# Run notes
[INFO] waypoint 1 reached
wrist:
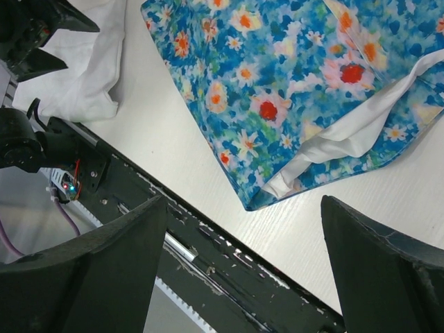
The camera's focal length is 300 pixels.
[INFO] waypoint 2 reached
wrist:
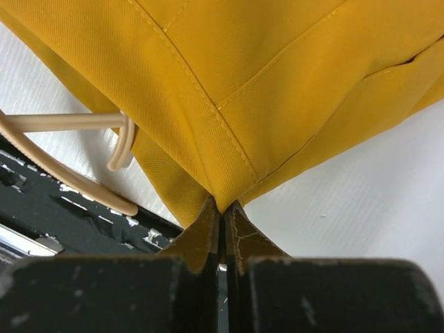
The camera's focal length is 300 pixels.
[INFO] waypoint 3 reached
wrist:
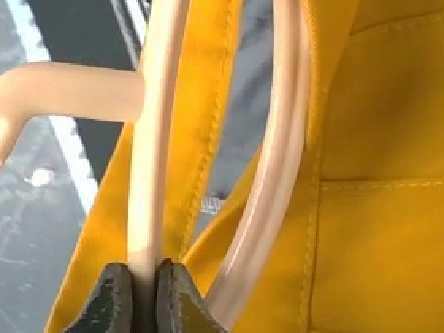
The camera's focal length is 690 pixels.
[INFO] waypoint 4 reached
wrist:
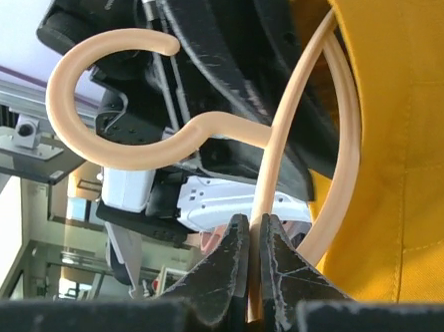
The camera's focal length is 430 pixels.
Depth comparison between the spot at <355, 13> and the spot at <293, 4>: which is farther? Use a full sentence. For the spot at <355, 13> versus the spot at <293, 4>, the deeper object is the spot at <293, 4>.
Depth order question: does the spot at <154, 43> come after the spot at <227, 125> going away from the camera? Yep
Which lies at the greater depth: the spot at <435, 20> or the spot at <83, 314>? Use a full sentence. Depth comparison of the spot at <435, 20> and the spot at <83, 314>: the farther is the spot at <435, 20>.
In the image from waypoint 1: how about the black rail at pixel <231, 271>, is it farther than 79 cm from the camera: Nope
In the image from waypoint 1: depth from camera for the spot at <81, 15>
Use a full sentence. The image puts the spot at <81, 15> at a depth of 42.8 cm.
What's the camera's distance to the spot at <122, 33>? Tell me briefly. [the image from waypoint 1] The spot at <122, 33> sits 53.3 cm from the camera.
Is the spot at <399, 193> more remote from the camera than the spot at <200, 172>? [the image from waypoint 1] Nope
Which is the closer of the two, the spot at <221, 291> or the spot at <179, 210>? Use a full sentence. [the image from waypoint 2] Depth-wise, of the spot at <221, 291> and the spot at <179, 210>, the nearer is the spot at <221, 291>.
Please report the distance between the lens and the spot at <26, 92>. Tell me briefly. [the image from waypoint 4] The depth at the spot at <26, 92> is 79.2 cm.
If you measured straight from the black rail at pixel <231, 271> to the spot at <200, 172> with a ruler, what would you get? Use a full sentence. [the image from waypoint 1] The actual distance between the black rail at pixel <231, 271> and the spot at <200, 172> is close to 14.0 cm.
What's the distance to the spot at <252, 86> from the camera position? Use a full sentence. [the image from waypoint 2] Seen from the camera, the spot at <252, 86> lies at a depth of 15.4 cm.
